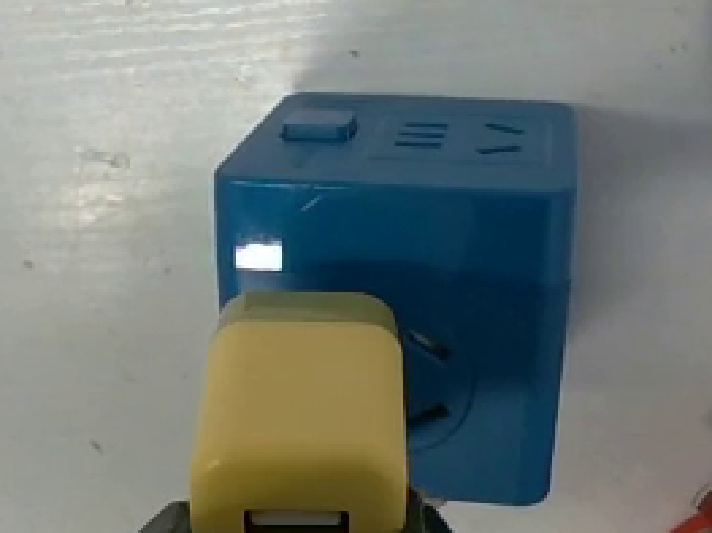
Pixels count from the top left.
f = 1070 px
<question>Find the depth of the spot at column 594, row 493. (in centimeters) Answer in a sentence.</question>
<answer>I'd estimate 25.0 centimetres.</answer>
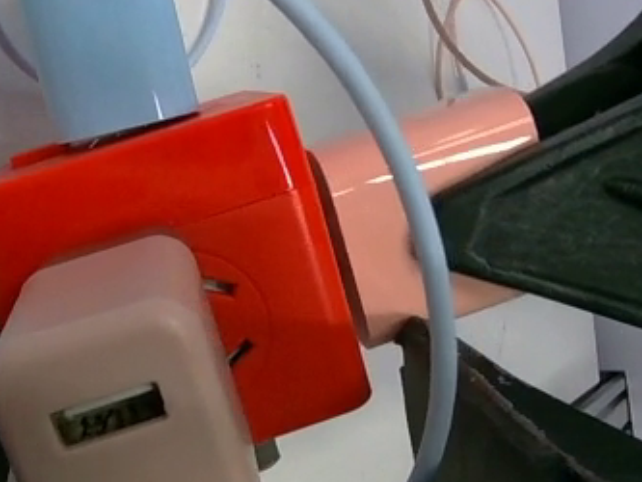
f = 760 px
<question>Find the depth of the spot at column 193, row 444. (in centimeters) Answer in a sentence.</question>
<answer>I'd estimate 9.8 centimetres.</answer>
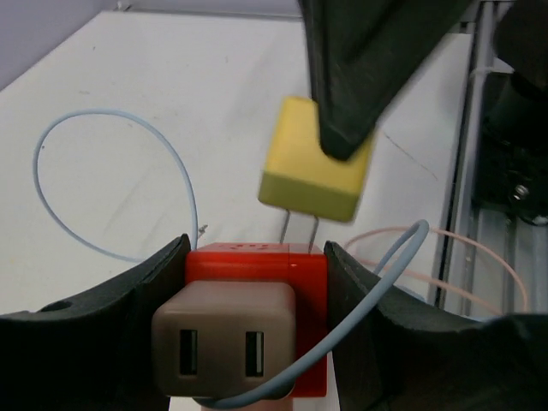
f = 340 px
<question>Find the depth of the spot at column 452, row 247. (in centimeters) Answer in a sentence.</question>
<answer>I'd estimate 29.3 centimetres.</answer>
